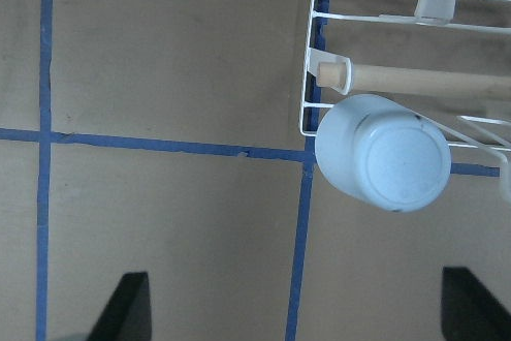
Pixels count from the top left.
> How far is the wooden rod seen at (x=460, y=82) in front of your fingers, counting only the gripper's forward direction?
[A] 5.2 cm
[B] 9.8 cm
[B] 9.8 cm
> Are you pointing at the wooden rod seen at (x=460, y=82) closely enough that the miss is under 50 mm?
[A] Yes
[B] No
[B] No
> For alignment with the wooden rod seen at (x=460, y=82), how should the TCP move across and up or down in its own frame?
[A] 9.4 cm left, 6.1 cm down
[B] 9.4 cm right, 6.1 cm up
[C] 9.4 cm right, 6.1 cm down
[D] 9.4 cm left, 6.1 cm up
[B] 9.4 cm right, 6.1 cm up
